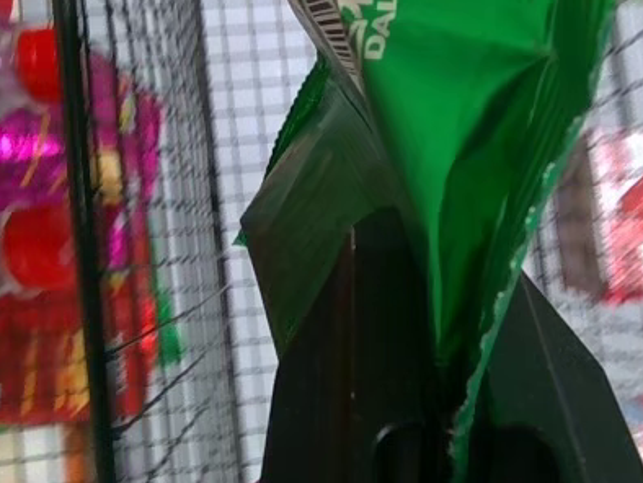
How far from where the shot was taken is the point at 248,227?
168mm

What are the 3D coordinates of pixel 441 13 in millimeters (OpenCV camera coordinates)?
(12, -23, 64)

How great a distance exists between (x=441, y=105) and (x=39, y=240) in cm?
20.1

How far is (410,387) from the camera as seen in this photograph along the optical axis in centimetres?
6.2

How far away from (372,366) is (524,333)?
0.057 feet

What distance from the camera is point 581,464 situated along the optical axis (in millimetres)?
59

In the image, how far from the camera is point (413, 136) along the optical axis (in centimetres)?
6.5

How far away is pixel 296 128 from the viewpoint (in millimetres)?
154

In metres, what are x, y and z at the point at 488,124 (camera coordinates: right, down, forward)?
(0.017, -0.012, 0.064)

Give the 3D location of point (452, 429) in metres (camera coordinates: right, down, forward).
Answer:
(0.013, 0.018, 0.064)

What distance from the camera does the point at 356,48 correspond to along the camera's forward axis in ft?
0.223

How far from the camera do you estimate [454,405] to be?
6.5 centimetres

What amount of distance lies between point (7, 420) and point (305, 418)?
412 millimetres

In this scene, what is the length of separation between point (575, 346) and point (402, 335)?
0.064 ft

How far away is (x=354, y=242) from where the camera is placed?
7.9 centimetres

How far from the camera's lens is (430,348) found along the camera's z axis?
67 mm
